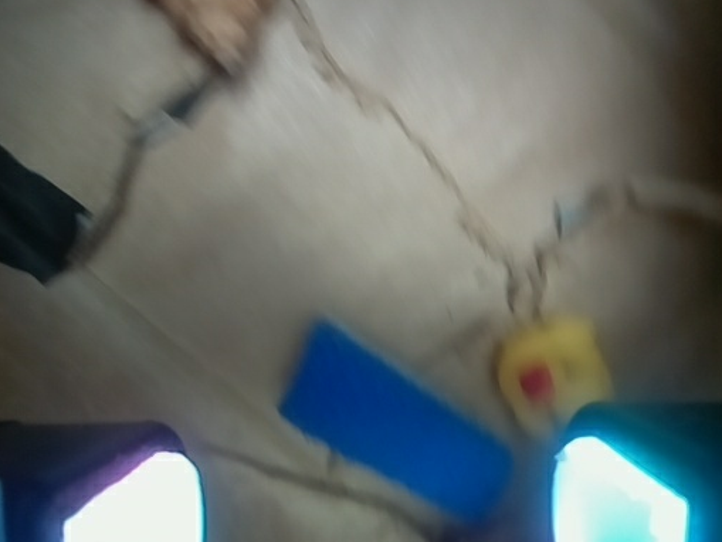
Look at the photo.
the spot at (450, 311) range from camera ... 144 mm
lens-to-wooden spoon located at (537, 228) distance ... Can't see any wooden spoon
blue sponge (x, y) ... (395, 419)
